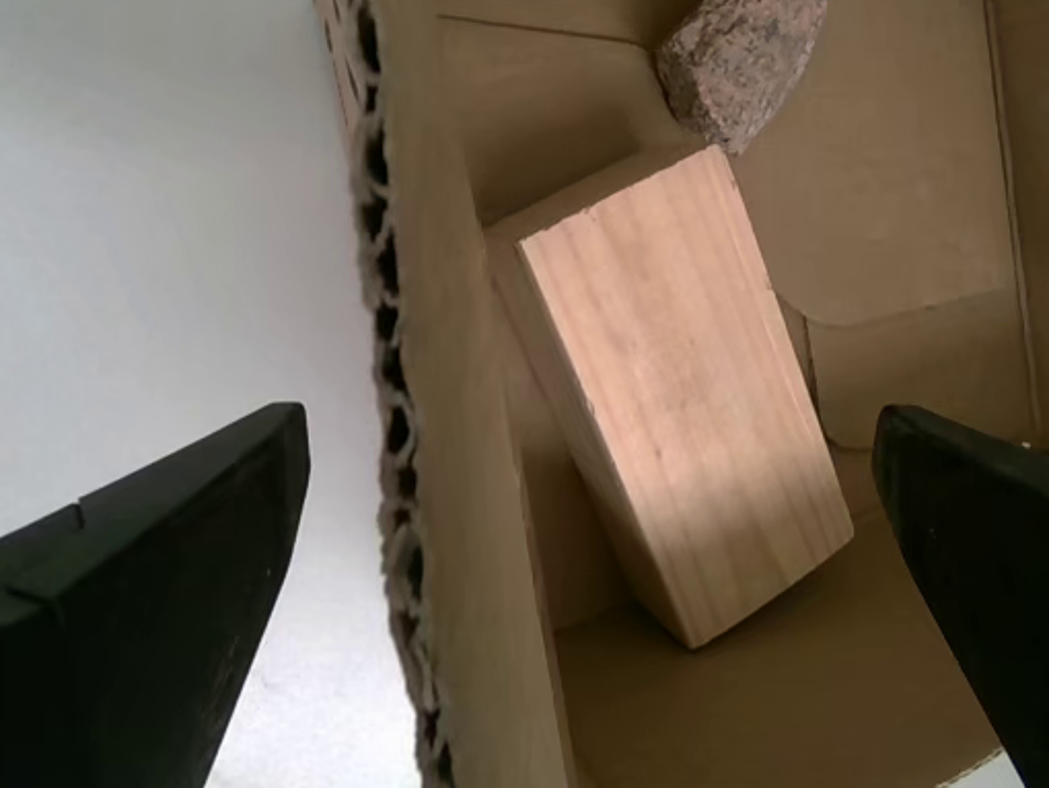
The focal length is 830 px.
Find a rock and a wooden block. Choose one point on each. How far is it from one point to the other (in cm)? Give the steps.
Rock: at (733, 62), depth ~ 22.3 cm
Wooden block: at (632, 278), depth ~ 19.6 cm
Offset in the image plane ~ 6.7 cm
Depth offset = 22.3 - 19.6 = 2.7 cm
Total distance = sqrt(offset in the image plane**2 + depth offset**2) = sqrt(6.7**2 + 2.7**2) = 7.2 cm
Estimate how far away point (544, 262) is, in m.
0.19
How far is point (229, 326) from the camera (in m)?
0.21
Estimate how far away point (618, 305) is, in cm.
19.5
